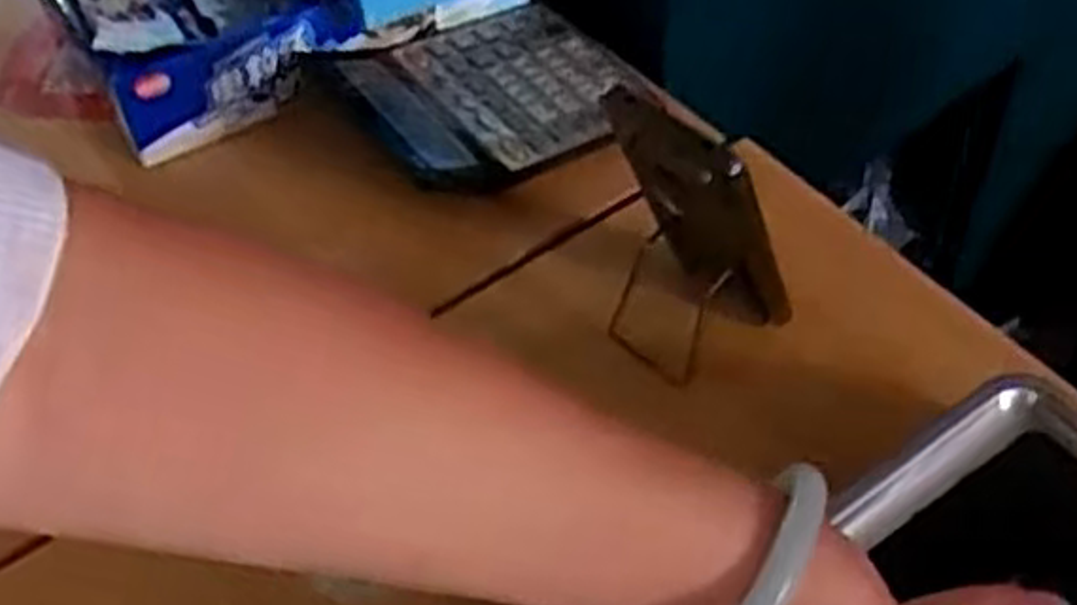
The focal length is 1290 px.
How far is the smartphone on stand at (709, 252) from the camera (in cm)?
64.9
